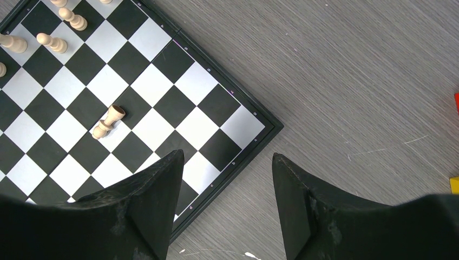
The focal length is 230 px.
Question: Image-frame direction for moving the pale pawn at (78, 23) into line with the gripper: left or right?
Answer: right

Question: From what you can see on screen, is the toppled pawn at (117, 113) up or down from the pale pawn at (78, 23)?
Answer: down

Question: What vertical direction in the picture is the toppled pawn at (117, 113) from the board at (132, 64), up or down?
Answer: down

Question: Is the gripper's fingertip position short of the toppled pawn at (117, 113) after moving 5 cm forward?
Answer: yes

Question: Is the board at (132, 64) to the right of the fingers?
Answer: no

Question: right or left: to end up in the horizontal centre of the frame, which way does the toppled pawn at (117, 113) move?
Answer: right

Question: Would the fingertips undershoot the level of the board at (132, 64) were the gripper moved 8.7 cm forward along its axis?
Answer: yes

